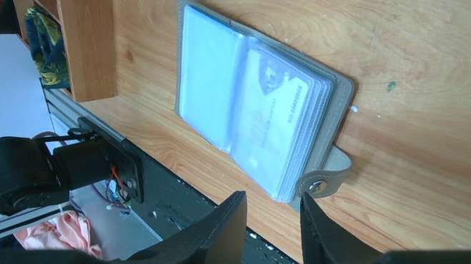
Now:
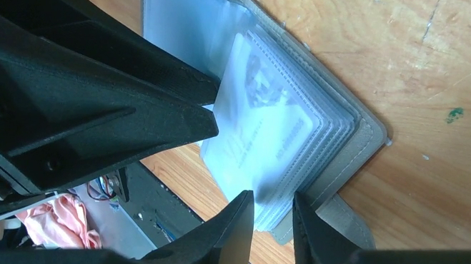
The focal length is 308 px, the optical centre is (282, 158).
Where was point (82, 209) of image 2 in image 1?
[86, 225]
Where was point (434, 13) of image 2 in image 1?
[375, 28]
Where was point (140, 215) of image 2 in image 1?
[154, 213]
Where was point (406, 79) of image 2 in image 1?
[362, 67]
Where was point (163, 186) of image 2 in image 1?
[179, 181]
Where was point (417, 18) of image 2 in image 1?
[366, 31]
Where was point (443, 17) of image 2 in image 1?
[379, 30]
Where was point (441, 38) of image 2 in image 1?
[379, 42]
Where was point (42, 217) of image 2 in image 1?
[43, 236]
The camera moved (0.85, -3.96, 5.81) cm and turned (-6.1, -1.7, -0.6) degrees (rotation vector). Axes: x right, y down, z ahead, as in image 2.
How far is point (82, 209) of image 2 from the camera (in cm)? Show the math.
Same point in image 1: (86, 225)
Lens distortion: small
With the camera's turn undone = (86, 225) rotated by (6.1, 1.7, 0.6) degrees = (101, 188)
Parallax in y = 188 - 209 = -21 px
Pixels from centre = 188 - 158 = 30 px
Depth = (focal length * move down - pixels from centre * move ahead) / parallax = (308 * (-3.96) - 30 * 5.81) / (-21) = (-1219.68 - 174.3) / (-21) = -1393.98 / (-21) = 66.4 cm
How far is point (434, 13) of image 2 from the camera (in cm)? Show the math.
Same point in image 1: (375, 28)
Lens distortion: small
With the camera's turn undone = (375, 28) rotated by (6.1, 1.7, 0.6) degrees = (392, -13)
Parallax in x = 392 - 434 = -42 px
Pixels from centre = 392 - 282 = 110 px
Depth = (focal length * move right - pixels from centre * move ahead) / parallax = (308 * 0.85 - 110 * 5.81) / (-42) = (261.8 - 639.1) / (-42) = -377.3 / (-42) = 9.0 cm
